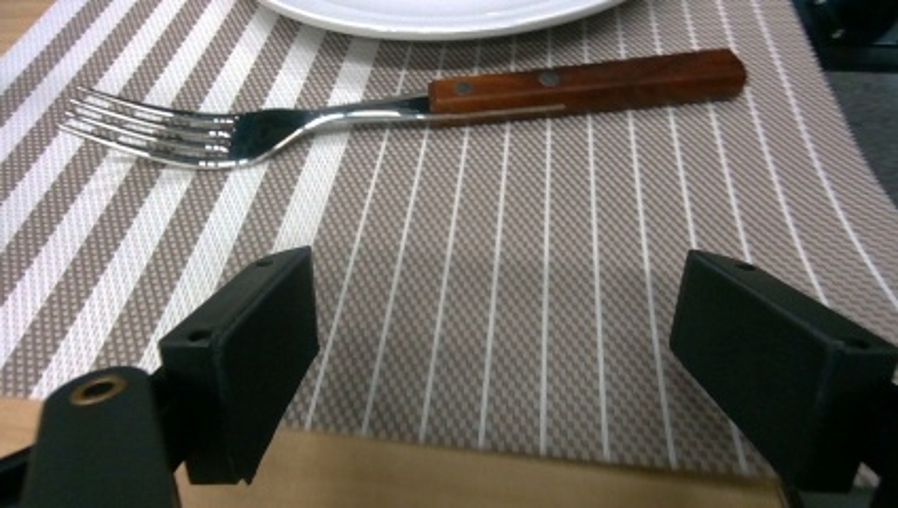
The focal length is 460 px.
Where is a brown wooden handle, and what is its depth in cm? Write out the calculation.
Location: (699, 77)
Endpoints: (430, 105), (743, 72)
Size in the image = √((743 - 430)² + (105 - 72)²) = 315 px
Real size ≈ 9.7 cm
Depth = focal length × real size / size in the image = 460 × 9.7 / 315 = 14.2 cm
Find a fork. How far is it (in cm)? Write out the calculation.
Location: (195, 140)
Endpoints: (69, 133), (739, 93)
Size in the image = √((739 - 69)² + (133 - 93)²) = 671 px
Real size ≈ 22.1 cm
Depth = focal length × real size / size in the image = 460 × 22.1 / 671 = 15.2 cm
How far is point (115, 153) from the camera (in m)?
0.150
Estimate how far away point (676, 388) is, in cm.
10.1
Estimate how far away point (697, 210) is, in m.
0.125
